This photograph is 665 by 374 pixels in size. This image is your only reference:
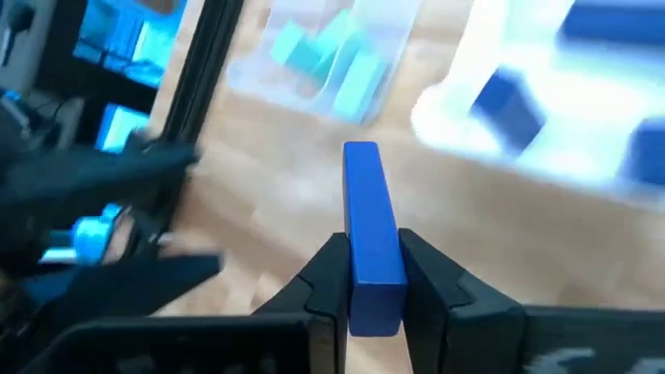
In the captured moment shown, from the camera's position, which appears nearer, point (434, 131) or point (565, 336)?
point (565, 336)

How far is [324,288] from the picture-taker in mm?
69

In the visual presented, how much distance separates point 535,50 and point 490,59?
29 mm

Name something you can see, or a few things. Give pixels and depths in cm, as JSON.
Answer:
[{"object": "bar", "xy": [371, 234], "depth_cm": 9.8}]

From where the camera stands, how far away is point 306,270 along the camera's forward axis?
78 mm

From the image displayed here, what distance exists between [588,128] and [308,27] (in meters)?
0.300

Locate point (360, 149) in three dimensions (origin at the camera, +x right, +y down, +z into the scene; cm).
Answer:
(0.9, -1.6, 13.9)

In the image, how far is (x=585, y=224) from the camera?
203mm

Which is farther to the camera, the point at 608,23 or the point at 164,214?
the point at 164,214

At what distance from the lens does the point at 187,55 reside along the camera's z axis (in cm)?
51.4

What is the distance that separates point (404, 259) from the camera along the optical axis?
89mm

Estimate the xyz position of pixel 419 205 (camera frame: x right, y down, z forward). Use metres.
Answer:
(0.064, 0.013, 0.270)

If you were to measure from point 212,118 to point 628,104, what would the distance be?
0.455 m

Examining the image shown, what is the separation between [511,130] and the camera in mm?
190

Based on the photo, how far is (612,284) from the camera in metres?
0.191

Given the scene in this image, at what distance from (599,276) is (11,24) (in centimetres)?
97.7

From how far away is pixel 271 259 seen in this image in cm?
36.3

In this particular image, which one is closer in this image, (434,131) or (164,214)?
(434,131)
